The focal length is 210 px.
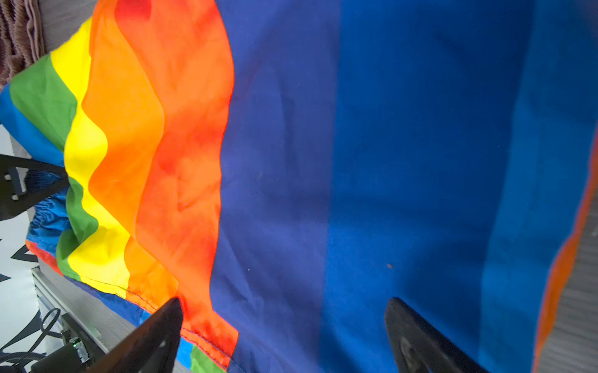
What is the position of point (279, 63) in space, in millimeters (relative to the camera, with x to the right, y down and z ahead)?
(-5, -59, 106)

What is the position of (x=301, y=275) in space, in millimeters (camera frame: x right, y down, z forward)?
(7, 50, 127)

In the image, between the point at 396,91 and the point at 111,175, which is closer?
the point at 396,91

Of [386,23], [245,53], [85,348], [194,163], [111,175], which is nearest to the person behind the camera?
[386,23]

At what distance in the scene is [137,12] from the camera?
13.2cm

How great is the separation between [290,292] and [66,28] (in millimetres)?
367

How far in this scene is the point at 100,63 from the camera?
0.154m

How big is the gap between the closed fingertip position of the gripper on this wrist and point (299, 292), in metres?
0.037

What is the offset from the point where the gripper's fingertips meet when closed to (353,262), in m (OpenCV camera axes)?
(0.035, -0.012, 0.019)

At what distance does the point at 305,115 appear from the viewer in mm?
107

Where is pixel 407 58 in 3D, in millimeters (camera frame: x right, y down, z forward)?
(50, -52, 89)

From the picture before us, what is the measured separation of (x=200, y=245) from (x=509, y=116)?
0.176 meters

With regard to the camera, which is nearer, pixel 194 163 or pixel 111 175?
pixel 194 163

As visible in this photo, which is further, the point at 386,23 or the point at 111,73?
the point at 111,73

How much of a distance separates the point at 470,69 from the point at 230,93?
113mm

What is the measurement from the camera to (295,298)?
131mm

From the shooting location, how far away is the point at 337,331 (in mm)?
123

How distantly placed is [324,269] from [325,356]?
2.07 inches

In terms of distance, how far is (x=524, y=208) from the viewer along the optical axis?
0.272 ft

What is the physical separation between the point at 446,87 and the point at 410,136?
22mm

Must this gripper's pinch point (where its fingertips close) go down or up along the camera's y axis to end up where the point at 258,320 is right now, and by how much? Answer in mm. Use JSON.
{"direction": "down", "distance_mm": 32}

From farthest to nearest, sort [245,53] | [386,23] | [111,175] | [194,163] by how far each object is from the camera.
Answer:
[111,175], [194,163], [245,53], [386,23]

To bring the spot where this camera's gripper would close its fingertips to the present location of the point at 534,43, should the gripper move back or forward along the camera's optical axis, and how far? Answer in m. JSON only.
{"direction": "back", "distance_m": 0.020}

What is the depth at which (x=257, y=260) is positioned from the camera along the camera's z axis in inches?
5.40

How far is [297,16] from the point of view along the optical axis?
9.8 centimetres

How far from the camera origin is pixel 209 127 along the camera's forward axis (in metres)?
0.132

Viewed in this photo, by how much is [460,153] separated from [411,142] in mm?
19
